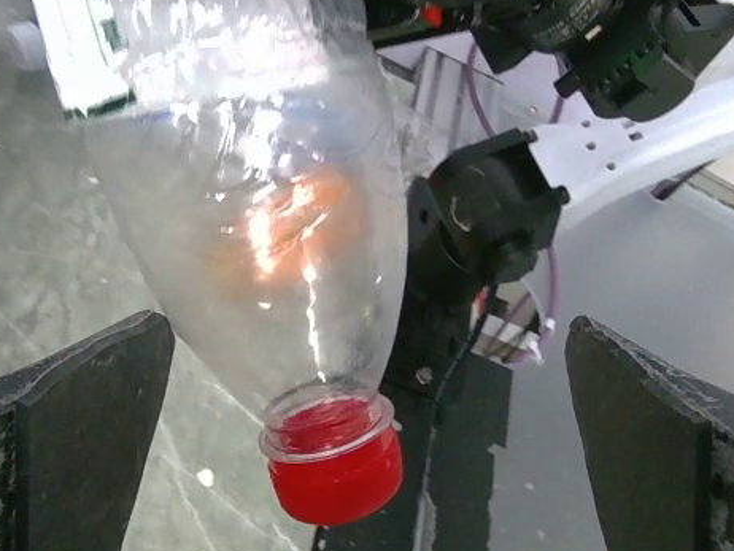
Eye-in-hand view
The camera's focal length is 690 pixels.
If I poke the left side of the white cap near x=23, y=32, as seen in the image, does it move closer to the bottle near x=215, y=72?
yes
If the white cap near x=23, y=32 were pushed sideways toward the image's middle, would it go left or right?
right
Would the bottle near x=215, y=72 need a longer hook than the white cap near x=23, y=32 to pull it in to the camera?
no
